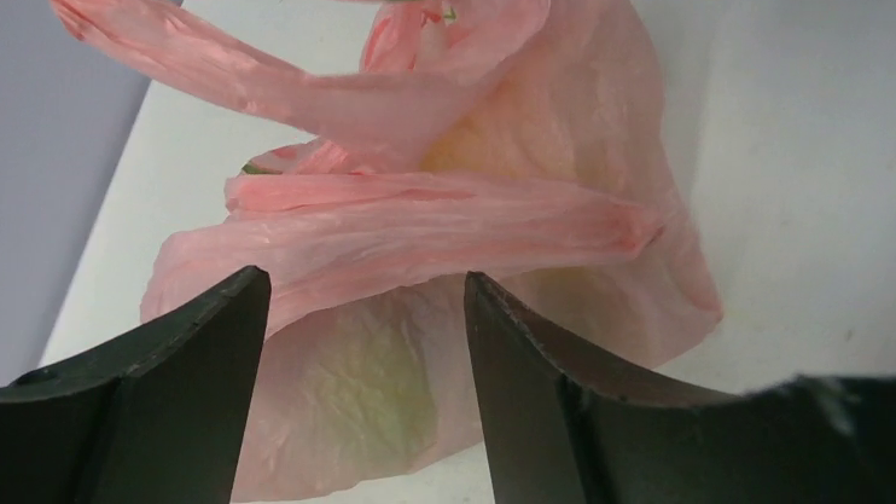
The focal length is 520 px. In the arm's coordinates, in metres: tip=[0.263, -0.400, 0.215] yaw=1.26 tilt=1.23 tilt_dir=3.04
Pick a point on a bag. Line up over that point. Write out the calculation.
Bag: pixel (545, 138)
Spot straight below the gripper: (547, 331)
Offset right in the image ≈ 0.035 m
Offset up in the image ≈ 0.071 m
Image right, in the arm's axes = (cos(yaw), sin(yaw)) = (cos(1.26), sin(1.26)) = (0.306, 0.952)
Image up, in the arm's axes = (-sin(yaw), cos(yaw)) = (-0.952, 0.306)
Move = offset right × image right + offset up × image up = 0.035 × (0.306, 0.952) + 0.071 × (-0.952, 0.306) = (-0.057, 0.055) m
Target = tip + move = (0.263, -0.400) + (-0.057, 0.055) = (0.206, -0.345) m
Length of the move = √((-0.057)² + 0.055²) = 0.079 m
Lined up already (within 0.02 m)? 0.079 ≥ 0.02, so no
